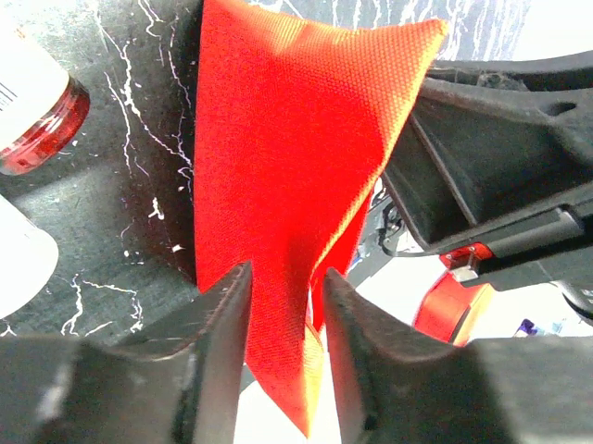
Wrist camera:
1. How far apart sideways are the gripper tips and the white bottle at (28, 249), and in what direction? Round it. Reply in plain English.
Looks like 4 in to the left.
